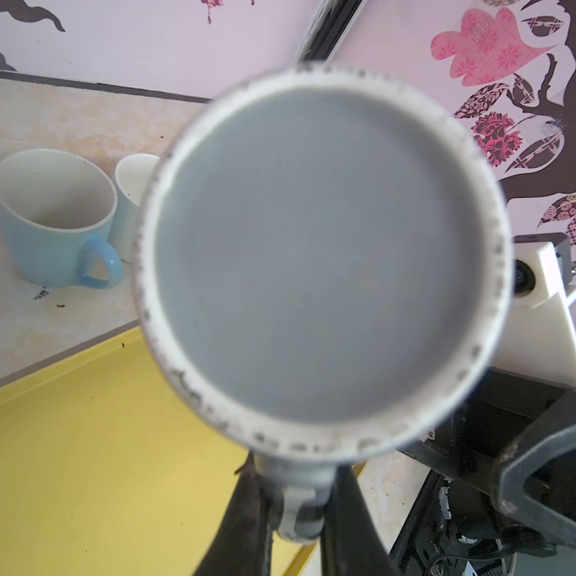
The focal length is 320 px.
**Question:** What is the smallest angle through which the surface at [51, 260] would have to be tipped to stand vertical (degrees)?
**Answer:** about 6°

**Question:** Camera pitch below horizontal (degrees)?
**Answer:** about 44°

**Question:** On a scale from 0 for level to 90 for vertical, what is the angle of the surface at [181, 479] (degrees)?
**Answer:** about 2°

